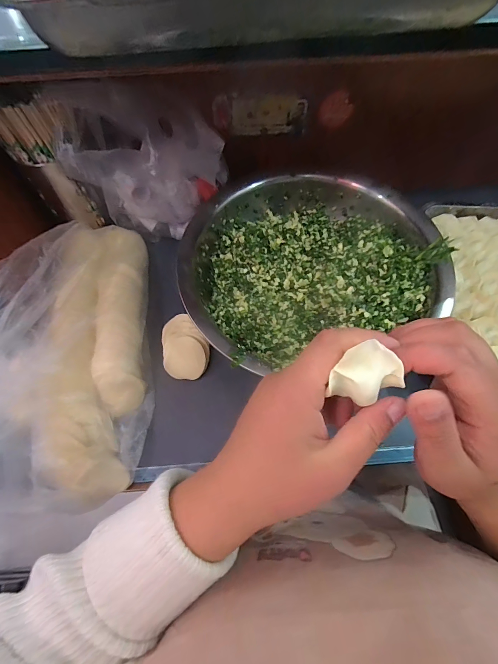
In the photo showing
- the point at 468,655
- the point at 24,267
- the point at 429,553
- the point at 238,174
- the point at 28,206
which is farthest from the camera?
the point at 238,174

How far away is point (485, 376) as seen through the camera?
0.161 m

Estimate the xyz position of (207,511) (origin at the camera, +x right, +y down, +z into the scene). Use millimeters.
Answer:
(-24, 101, 178)

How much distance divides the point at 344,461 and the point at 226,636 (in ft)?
0.366

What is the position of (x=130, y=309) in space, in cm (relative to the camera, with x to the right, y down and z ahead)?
(-17.0, -3.2, 45.1)

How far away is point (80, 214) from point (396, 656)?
1.908 feet

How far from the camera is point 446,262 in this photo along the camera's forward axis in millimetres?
397

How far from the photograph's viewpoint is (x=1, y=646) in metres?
0.173

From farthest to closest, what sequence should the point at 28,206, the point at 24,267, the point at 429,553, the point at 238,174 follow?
the point at 238,174 → the point at 28,206 → the point at 24,267 → the point at 429,553

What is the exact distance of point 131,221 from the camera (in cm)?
53.4

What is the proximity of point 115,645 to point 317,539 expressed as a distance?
0.135 metres

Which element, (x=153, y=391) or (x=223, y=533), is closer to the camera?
(x=223, y=533)

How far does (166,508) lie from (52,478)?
0.235m

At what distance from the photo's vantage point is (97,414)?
1.259 ft

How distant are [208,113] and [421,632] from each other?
0.583 metres

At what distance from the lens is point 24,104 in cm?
35.2

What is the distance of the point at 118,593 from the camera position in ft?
0.576

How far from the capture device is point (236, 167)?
0.539 meters

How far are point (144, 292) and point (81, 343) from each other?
114 millimetres

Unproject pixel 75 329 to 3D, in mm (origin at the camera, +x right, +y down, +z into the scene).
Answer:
(-235, -4, 428)

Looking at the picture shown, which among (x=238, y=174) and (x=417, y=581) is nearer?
(x=417, y=581)

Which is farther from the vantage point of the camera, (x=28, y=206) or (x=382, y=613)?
(x=28, y=206)

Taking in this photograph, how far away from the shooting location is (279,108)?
0.468 meters
